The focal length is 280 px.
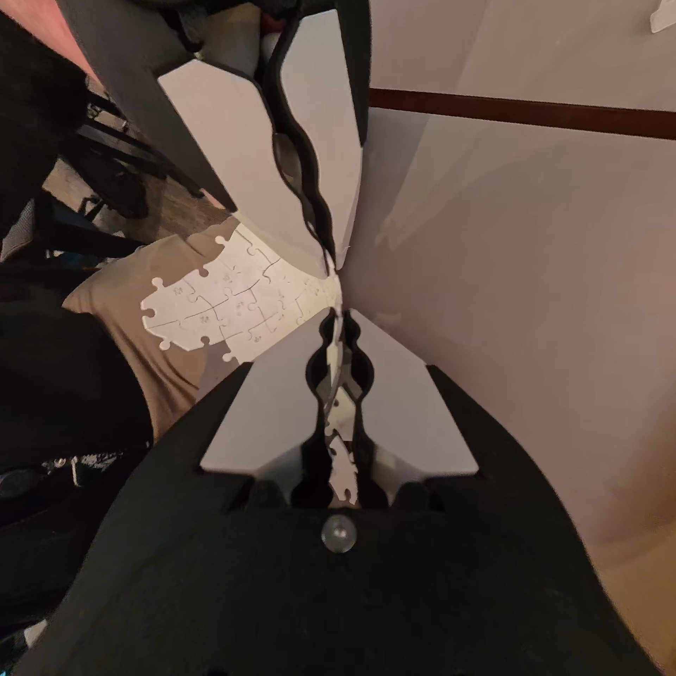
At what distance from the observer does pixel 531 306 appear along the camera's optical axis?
0.391ft

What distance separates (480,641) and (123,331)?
44.8 centimetres

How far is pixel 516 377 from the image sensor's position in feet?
0.403

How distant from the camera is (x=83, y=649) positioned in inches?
1.48

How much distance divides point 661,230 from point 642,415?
6.5 centimetres

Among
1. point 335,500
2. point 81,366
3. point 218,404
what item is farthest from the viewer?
point 81,366

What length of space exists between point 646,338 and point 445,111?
136 mm

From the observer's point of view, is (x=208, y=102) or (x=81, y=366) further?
(x=81, y=366)

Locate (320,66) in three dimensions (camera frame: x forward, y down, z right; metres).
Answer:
(0.100, -0.095, -0.006)

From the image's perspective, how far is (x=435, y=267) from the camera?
0.141 meters

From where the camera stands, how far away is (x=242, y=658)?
0.037 meters

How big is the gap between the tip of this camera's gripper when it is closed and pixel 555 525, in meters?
0.118

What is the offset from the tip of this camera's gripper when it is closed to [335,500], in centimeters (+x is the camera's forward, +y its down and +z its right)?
(2.6, 11.8, -0.2)

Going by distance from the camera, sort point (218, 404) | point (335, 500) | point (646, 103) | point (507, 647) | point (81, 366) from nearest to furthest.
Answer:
point (507, 647), point (218, 404), point (646, 103), point (335, 500), point (81, 366)

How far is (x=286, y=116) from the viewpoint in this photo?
0.104m

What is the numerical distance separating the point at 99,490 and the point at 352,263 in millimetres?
362

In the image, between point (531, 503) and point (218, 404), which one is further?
point (218, 404)

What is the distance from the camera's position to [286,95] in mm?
99

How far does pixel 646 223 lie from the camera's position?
9.9cm

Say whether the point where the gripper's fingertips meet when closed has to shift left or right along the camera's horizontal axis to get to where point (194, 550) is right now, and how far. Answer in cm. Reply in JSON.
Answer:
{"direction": "left", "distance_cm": 2.4}

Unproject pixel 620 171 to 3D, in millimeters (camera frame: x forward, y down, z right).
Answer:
(102, -60, 102)

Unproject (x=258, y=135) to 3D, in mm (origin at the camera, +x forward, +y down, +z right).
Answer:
(101, -72, -28)

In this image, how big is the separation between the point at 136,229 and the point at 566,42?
2.275m

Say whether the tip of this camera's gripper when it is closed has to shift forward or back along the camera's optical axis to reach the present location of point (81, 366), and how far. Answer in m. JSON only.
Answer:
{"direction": "forward", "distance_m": 0.165}

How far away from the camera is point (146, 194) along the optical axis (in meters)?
1.754

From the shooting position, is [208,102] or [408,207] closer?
[208,102]

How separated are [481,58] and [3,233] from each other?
0.417m
